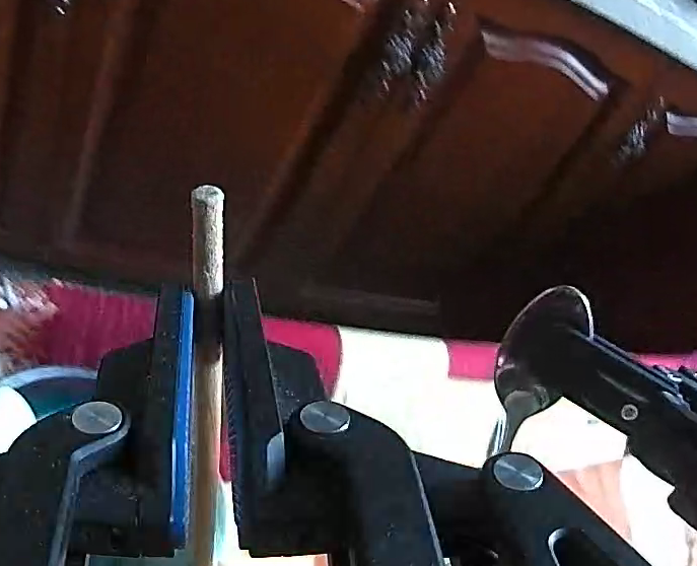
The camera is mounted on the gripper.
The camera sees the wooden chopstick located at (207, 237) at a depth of 121 mm.
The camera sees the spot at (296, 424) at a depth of 88 mm.
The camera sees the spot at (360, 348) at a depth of 456 mm.
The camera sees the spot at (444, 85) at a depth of 770 mm.
